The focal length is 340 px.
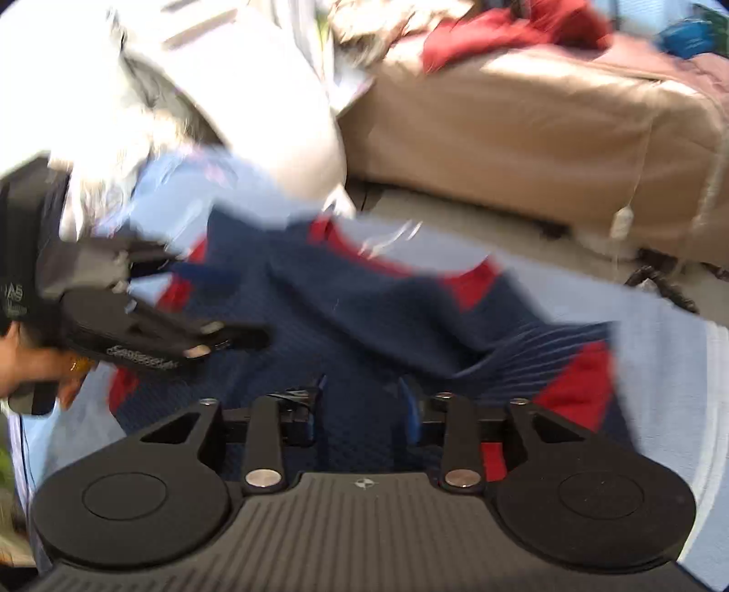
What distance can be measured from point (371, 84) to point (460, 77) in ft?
0.968

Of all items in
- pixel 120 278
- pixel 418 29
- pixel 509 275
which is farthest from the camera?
pixel 418 29

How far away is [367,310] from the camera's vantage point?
0.729ft

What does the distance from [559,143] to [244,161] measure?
2.356ft

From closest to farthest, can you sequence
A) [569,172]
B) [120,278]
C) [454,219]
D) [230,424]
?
1. [230,424]
2. [120,278]
3. [569,172]
4. [454,219]

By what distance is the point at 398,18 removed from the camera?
29.30 inches

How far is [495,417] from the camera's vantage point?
8.2cm

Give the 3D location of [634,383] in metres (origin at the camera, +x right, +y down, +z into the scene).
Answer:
(0.165, 0.055, 0.157)

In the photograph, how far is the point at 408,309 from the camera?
0.216 metres

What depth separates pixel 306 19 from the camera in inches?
27.80

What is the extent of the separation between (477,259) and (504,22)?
2.968ft

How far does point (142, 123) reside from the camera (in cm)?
59.5

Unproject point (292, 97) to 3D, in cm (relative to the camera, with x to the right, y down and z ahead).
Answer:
(-21.0, -54.4, 79.2)

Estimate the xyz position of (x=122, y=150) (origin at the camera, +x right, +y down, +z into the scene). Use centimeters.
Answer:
(-55.8, -32.9, 55.9)

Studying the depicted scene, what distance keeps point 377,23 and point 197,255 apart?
2.766ft

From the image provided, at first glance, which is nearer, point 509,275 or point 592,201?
point 509,275

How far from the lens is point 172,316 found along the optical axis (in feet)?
0.532

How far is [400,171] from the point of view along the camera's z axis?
1.102 metres

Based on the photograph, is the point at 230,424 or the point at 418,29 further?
the point at 418,29

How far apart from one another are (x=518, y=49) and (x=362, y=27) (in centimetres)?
41.9

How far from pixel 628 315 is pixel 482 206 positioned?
1.049 metres

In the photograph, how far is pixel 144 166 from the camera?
60.8cm

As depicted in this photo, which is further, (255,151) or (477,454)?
(255,151)
